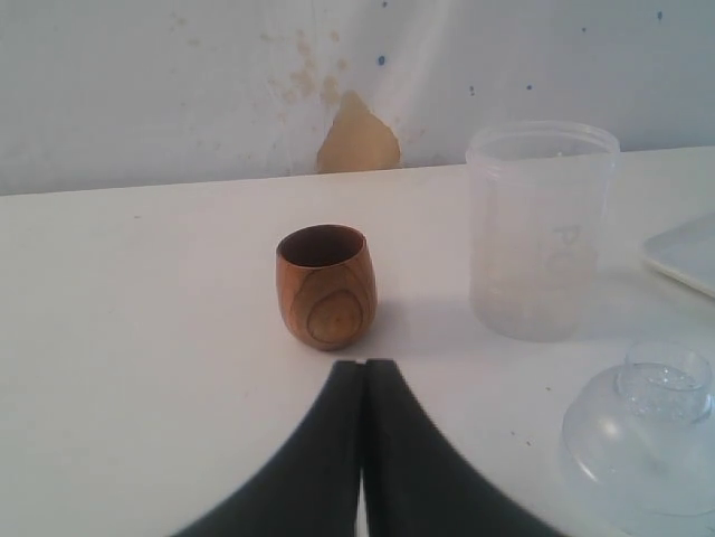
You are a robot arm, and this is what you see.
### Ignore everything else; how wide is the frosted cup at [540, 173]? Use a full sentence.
The frosted cup at [540, 173] is roughly 8.7 centimeters across.

